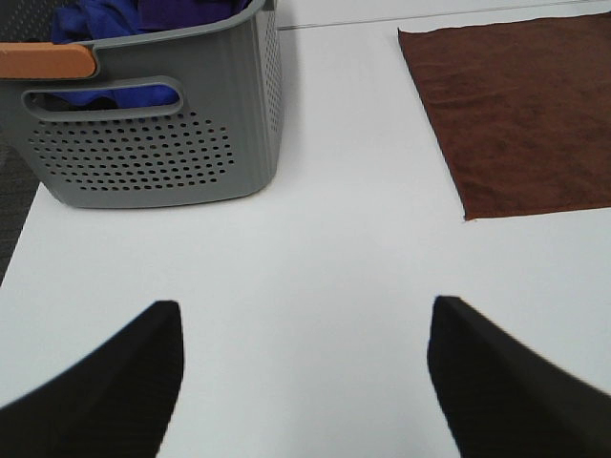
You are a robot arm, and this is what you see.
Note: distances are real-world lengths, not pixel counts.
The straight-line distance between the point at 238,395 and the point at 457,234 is 24.2 centimetres.
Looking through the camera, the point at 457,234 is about 44.3 centimetres away.
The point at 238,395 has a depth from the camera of 36.0 centimetres.
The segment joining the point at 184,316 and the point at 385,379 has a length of 17.4 centimetres.
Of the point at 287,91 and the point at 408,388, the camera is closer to the point at 408,388.
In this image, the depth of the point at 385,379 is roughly 36.0 centimetres.
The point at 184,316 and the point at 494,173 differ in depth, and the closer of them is the point at 184,316.
